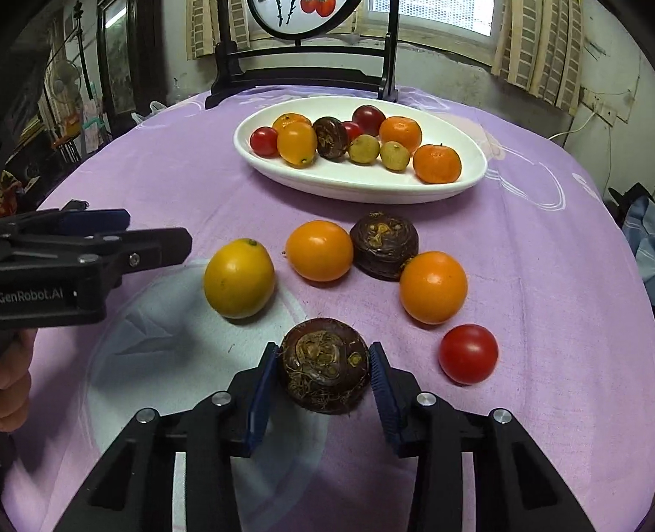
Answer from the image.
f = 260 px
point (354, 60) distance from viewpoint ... 81.0 cm
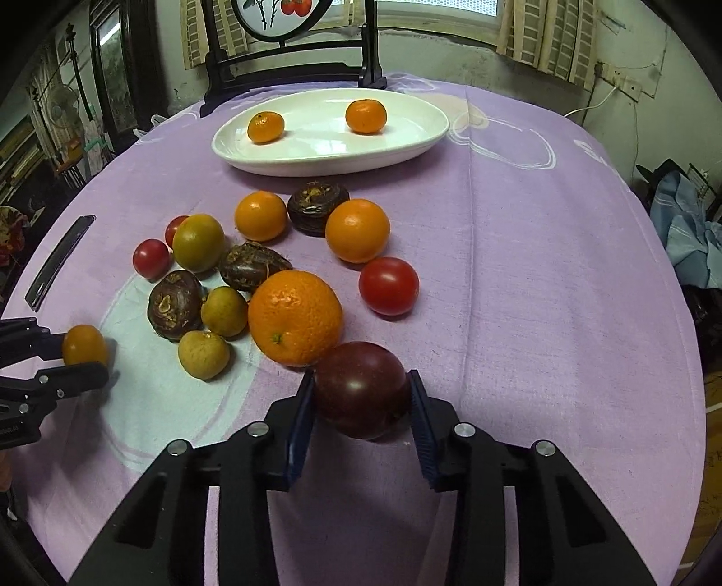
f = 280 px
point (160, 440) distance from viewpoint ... 10.7 cm
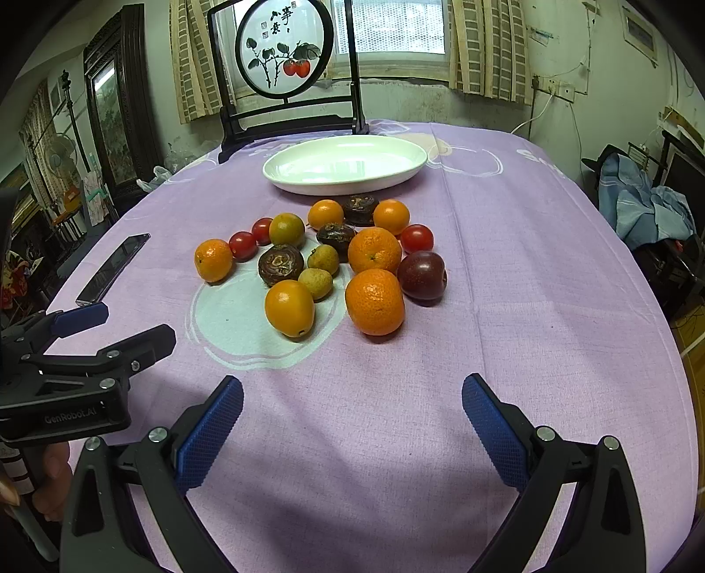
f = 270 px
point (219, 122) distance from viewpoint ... 106.3 cm
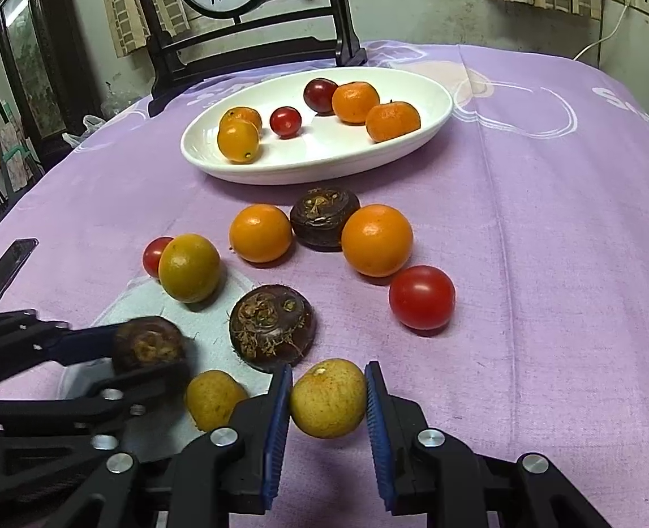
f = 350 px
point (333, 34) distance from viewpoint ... 95.9 cm
